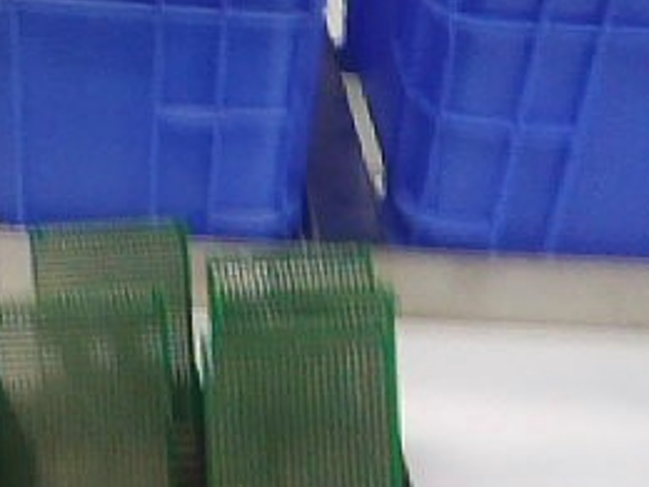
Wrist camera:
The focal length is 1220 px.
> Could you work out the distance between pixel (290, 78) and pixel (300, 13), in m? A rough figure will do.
0.03m
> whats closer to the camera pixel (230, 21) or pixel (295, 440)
pixel (295, 440)
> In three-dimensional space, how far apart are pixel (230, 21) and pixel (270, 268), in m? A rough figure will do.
0.16m
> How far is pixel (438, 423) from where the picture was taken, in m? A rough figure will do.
0.53m
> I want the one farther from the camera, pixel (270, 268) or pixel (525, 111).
pixel (525, 111)
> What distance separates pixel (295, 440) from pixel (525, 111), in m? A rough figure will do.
0.27m
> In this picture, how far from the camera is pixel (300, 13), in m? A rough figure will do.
0.55m
